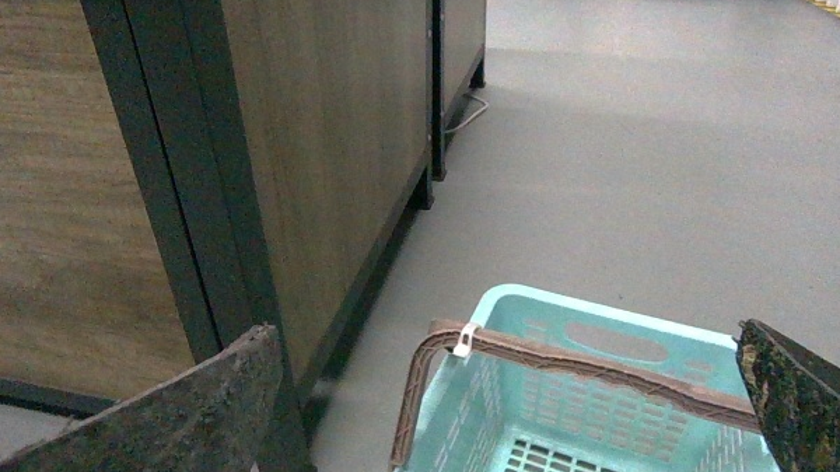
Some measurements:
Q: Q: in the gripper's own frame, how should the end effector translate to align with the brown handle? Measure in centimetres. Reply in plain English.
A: The sideways and vertical offset from the gripper's axis to the brown handle is 16.2 cm right and 20.4 cm down.
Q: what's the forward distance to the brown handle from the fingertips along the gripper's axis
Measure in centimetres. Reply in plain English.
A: Along the tool axis, the brown handle sits beyond the tool tip by 15.9 cm.
